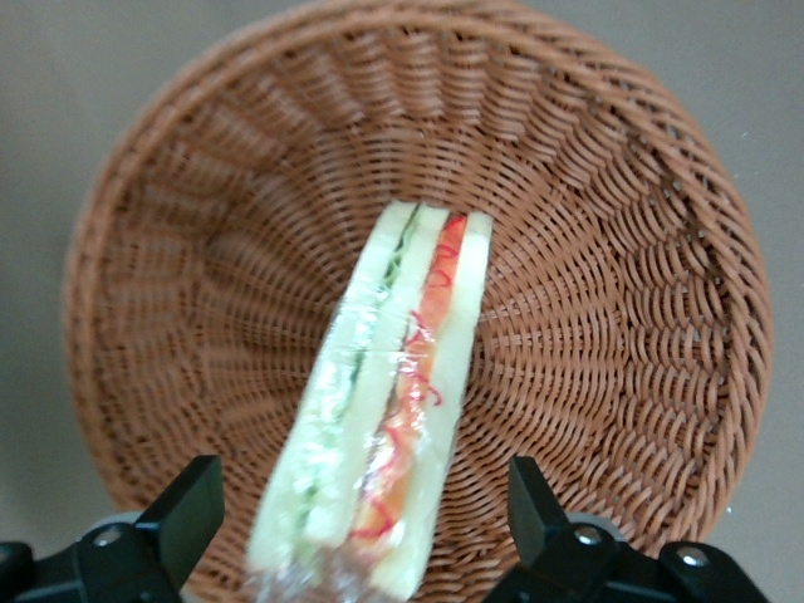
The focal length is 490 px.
Getting the basket near (603,250) to the sandwich near (402,364) means moving it which way on screen, right or left?
(A) left (B) right
=> A
To bring the basket near (603,250) over to the sandwich near (402,364), does the robot need to move it down or up in the image?
(A) up (B) down
=> B
